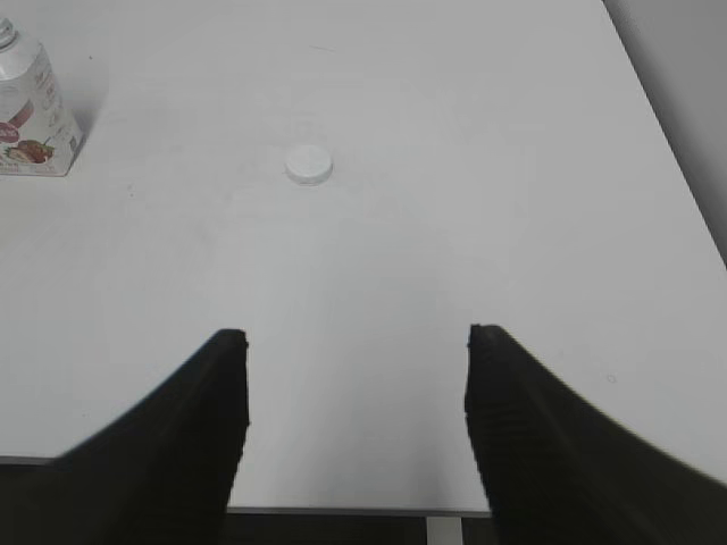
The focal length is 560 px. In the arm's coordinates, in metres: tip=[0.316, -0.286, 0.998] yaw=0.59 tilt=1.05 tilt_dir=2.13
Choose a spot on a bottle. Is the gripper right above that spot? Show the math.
Bottle: pixel (41, 136)
Going straight down, the gripper lands at: (330, 542)
Gap right in the picture ≈ -0.228 m
Gap up in the picture ≈ 0.280 m
Picture right, in the arm's axes = (cos(yaw), sin(yaw)) = (cos(0.59), sin(0.59)) = (0.831, 0.556)
Picture up, in the arm's axes = (-sin(yaw), cos(yaw)) = (-0.556, 0.831)
Move = gap right × picture right + gap up × picture up = -0.228 × (0.831, 0.556) + 0.280 × (-0.556, 0.831) = (-0.345, 0.106) m
Target = tip + move = (0.316, -0.286) + (-0.345, 0.106) = (-0.029, -0.180) m
Distance to move = √((-0.345)² + 0.106²) = 0.361 m
Lined up (within 0.02 m)? 0.361 ≥ 0.02, so no
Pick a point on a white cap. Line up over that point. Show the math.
White cap: pixel (309, 164)
Going straight down, the gripper lands at: (330, 542)
Gap right in the picture ≈ -0.022 m
Gap up in the picture ≈ 0.293 m
Picture right, in the arm's axes = (cos(yaw), sin(yaw)) = (cos(0.59), sin(0.59)) = (0.831, 0.556)
Picture up, in the arm's axes = (-sin(yaw), cos(yaw)) = (-0.556, 0.831)
Move = gap right × picture right + gap up × picture up = -0.022 × (0.831, 0.556) + 0.293 × (-0.556, 0.831) = (-0.181, 0.231) m
Target = tip + move = (0.316, -0.286) + (-0.181, 0.231) = (0.135, -0.055) m
Distance to move = √((-0.181)² + 0.231²) = 0.293 m
Already lined up (within 0.02 m)? 0.293 ≥ 0.02, so no
